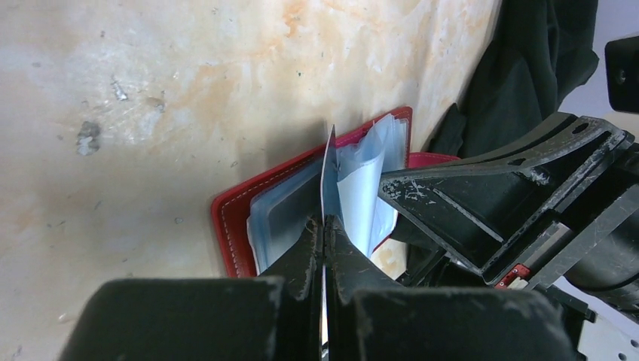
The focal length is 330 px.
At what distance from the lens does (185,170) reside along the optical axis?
11.2 centimetres

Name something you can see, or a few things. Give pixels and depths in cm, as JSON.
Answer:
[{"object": "black credit card", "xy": [328, 177], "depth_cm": 16.8}, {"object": "holder", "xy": [230, 222], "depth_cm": 13.0}]

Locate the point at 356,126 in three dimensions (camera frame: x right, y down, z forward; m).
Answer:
(0.019, -0.031, 0.190)

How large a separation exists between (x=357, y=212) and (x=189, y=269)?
90 mm

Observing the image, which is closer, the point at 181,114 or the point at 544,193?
the point at 181,114

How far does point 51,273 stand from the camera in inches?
3.48

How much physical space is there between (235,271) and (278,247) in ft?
0.072

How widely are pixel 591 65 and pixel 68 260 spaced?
0.515 m

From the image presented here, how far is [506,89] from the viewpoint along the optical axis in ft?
1.006

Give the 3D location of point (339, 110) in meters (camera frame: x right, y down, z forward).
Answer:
(0.008, -0.037, 0.172)

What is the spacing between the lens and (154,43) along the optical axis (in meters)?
0.093

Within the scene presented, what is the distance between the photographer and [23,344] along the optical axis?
0.088 m

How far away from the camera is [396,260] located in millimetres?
309

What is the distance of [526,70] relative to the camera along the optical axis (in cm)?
31.2

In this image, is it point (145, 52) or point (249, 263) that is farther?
point (249, 263)

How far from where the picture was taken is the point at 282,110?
140 mm

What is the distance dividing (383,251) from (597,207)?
0.498 feet
